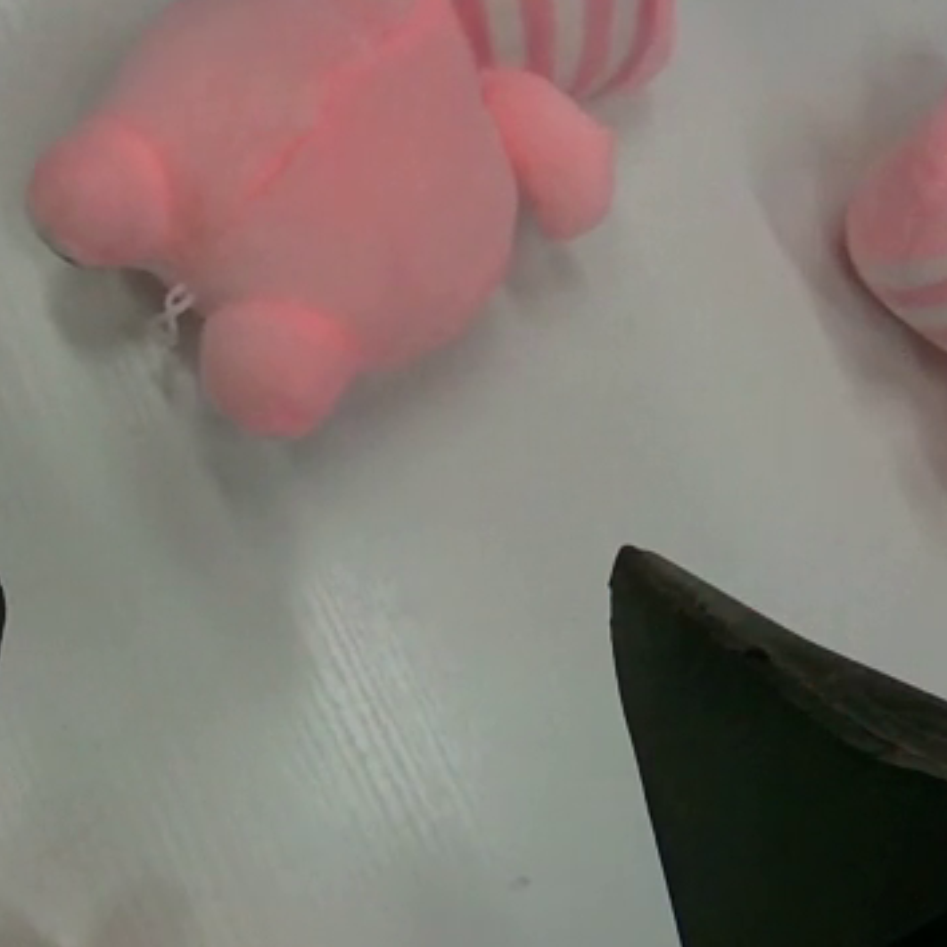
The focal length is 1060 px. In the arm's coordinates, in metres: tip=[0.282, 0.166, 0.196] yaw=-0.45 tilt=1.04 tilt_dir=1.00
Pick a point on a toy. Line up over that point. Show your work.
Toy: at (314, 153)
Spot straight below the gripper: (213, 595)
Gap right in the image ≈ 0.017 m
Gap up in the image ≈ 0.103 m
Image right, in the arm's axes = (cos(yaw), sin(yaw)) = (cos(-0.45), sin(-0.45)) = (0.900, -0.435)
Image up, in the arm's axes = (-sin(yaw), cos(yaw)) = (0.435, 0.900)
Move = gap right × image right + gap up × image up = 0.017 × (0.900, -0.435) + 0.103 × (0.435, 0.900) = (0.060, 0.085) m
Target = tip + move = (0.282, 0.166) + (0.060, 0.085) = (0.342, 0.251) m
Length of the move = √(0.060² + 0.085²) = 0.104 m
Lined up before the move (within 0.02 m)? 0.104 ≥ 0.02, so no
